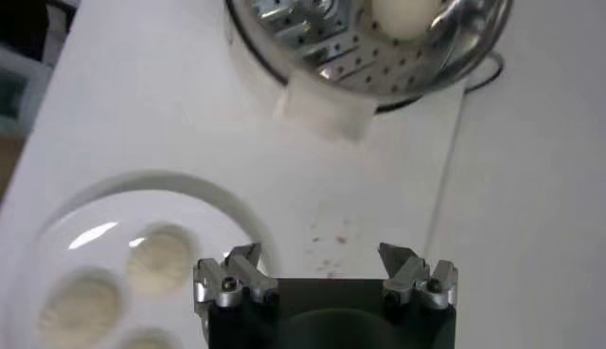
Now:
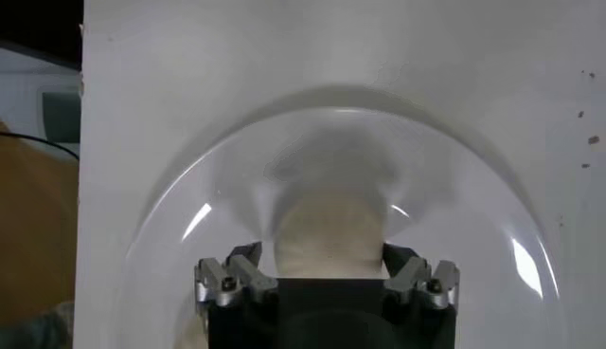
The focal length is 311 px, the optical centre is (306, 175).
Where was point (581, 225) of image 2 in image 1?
[307, 276]
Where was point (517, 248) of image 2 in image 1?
hidden
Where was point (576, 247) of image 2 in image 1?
hidden
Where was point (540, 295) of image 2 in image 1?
hidden
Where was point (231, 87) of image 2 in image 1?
[135, 160]
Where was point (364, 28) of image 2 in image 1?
[221, 148]
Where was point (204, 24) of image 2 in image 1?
[128, 119]
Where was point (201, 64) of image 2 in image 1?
[120, 142]
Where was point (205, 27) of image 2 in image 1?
[128, 122]
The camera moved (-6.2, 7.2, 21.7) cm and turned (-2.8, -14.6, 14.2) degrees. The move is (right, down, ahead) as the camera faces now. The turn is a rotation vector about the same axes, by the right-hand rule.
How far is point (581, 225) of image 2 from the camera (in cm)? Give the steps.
Match in image 1: (307, 276)
Lens distortion: small
With the camera's turn undone = (307, 276) rotated by (2.8, 14.6, -14.2) degrees = (411, 250)
Shift in x = 411 − 581 = -170 px
Pixels from centre = 411 − 306 = 105 px
Depth = (focal length × move right − pixels from centre × move ahead) / shift = (311 × (-6.2) − 105 × 21.7) / (-170) = (-1928.2 − 2278.5) / (-170) = -4206.7 / (-170) = 24.7 cm
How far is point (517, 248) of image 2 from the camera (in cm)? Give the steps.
Match in image 1: hidden, so can't triangulate
Estimated depth ≈ 22.8 cm
